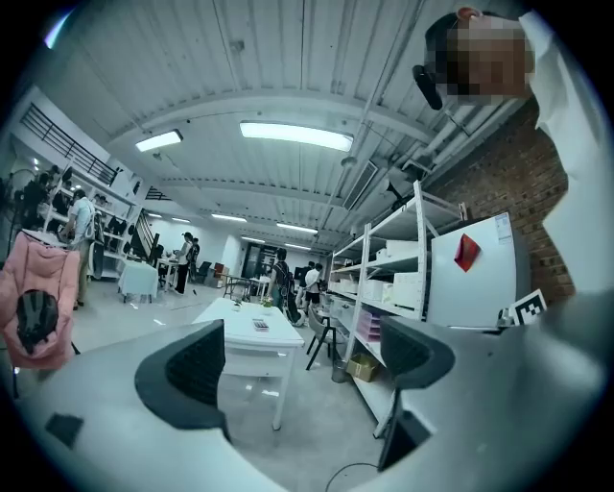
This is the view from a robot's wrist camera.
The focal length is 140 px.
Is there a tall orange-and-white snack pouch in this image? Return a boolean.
false
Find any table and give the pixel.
<240, 336>
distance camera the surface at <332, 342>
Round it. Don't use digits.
one hundred sixty centimetres
